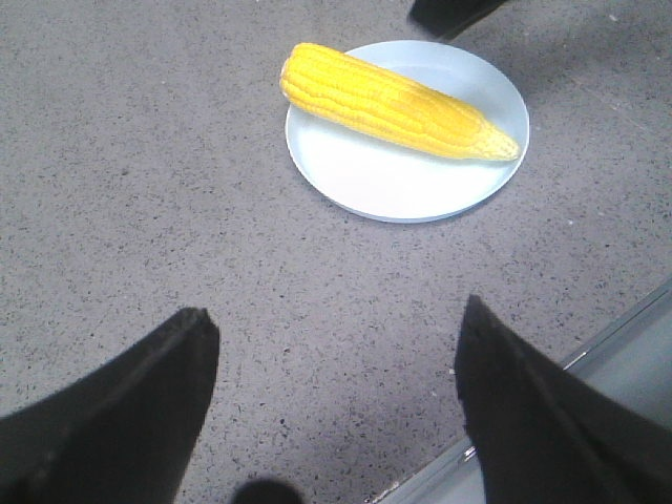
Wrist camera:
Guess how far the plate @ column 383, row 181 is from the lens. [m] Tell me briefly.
The plate @ column 383, row 181 appears at a camera distance of 0.38 metres.

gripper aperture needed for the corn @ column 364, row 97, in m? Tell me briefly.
The span of the corn @ column 364, row 97 from edge to edge is 0.05 metres.

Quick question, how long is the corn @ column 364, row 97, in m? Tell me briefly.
The length of the corn @ column 364, row 97 is about 0.18 metres.

